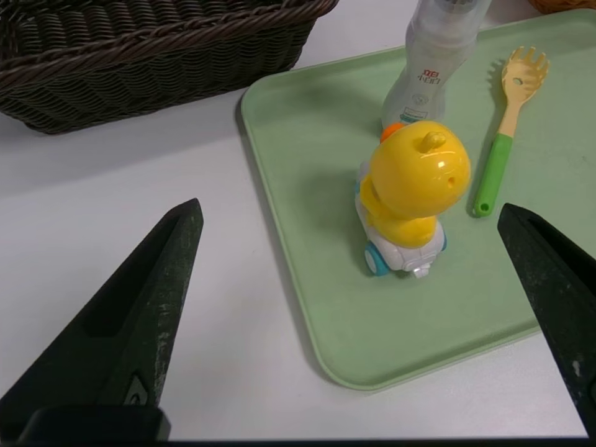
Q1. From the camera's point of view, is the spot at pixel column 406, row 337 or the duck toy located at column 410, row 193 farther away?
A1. The spot at pixel column 406, row 337.

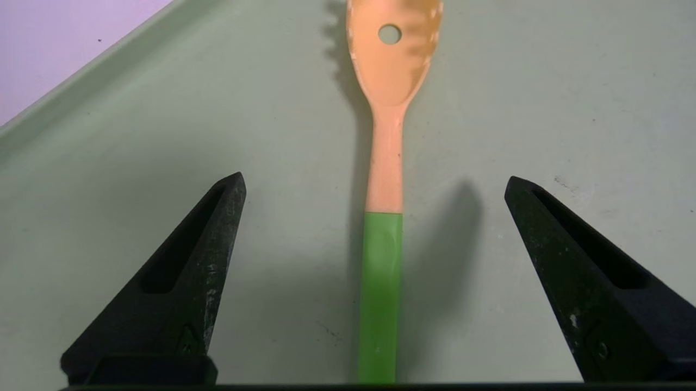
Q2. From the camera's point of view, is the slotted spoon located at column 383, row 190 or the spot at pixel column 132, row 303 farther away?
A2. The slotted spoon located at column 383, row 190.

